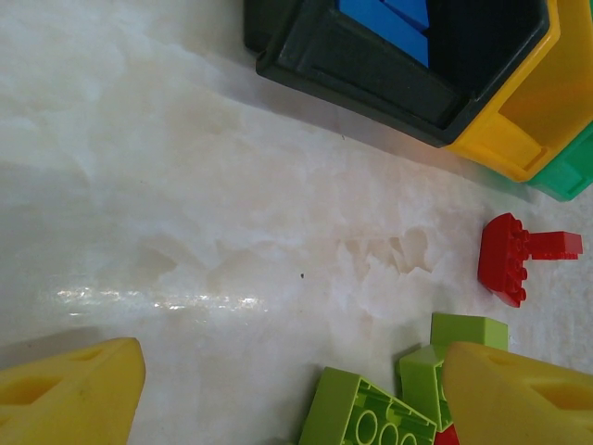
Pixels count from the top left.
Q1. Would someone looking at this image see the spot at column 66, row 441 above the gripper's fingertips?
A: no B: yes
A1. A: no

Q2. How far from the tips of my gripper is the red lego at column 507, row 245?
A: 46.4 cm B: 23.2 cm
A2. B: 23.2 cm

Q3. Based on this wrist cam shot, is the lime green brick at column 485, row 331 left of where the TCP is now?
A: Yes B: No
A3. B: No

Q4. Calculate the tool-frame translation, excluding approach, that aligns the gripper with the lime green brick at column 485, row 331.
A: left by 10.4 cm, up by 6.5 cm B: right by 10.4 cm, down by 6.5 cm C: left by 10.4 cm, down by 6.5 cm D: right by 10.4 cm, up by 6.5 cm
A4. B: right by 10.4 cm, down by 6.5 cm

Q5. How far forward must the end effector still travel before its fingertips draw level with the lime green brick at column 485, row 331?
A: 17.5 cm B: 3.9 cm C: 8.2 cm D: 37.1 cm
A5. C: 8.2 cm

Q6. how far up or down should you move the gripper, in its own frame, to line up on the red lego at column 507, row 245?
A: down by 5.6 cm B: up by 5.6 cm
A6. A: down by 5.6 cm

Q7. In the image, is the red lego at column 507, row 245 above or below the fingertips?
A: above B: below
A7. A: above

